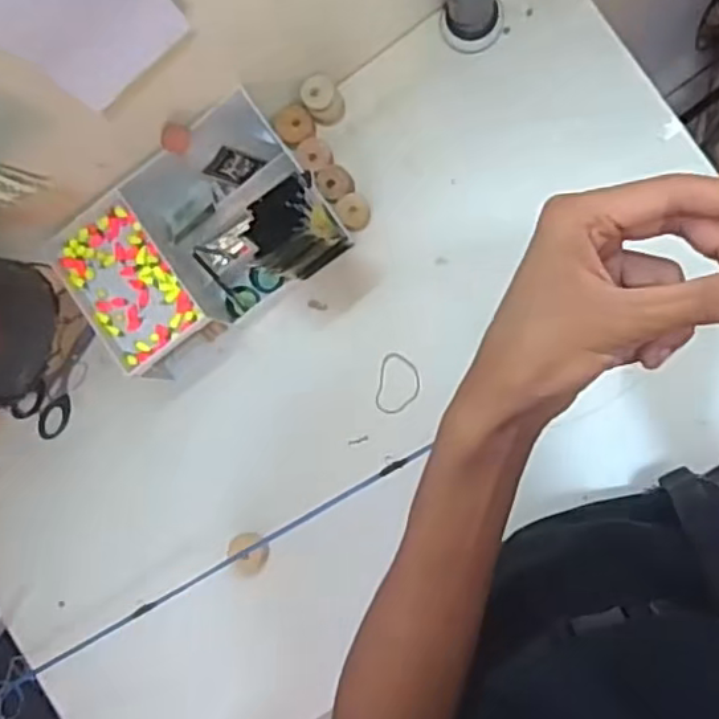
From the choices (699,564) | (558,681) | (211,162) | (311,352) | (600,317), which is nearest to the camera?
(600,317)

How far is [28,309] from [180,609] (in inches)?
12.32

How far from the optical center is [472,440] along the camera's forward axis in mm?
339

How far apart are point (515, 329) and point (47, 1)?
345 mm

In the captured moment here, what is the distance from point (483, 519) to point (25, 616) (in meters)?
0.603

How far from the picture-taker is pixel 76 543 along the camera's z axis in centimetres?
78.8

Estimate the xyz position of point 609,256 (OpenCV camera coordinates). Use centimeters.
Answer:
(11.2, -4.6, 35.2)

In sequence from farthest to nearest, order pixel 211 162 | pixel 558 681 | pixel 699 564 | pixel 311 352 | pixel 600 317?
1. pixel 311 352
2. pixel 211 162
3. pixel 699 564
4. pixel 558 681
5. pixel 600 317

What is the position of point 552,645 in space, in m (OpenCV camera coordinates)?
(0.113, 0.167, 0.445)

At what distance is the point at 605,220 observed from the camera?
1.053 ft

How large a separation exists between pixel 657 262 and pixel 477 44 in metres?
0.469

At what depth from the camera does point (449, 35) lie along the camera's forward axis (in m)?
0.754

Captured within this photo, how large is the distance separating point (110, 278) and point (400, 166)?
0.284m

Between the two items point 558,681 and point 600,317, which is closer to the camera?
point 600,317

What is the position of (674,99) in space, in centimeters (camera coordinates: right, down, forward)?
(55.0, -45.1, 138.3)

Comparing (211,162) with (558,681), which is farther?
(211,162)

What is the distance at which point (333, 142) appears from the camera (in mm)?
767

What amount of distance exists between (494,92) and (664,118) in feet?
0.512

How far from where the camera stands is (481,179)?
74.6 centimetres

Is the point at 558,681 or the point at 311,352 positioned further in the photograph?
the point at 311,352

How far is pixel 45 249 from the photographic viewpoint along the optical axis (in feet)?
2.307

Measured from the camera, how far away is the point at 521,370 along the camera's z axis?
0.325 meters

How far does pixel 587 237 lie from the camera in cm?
32.4
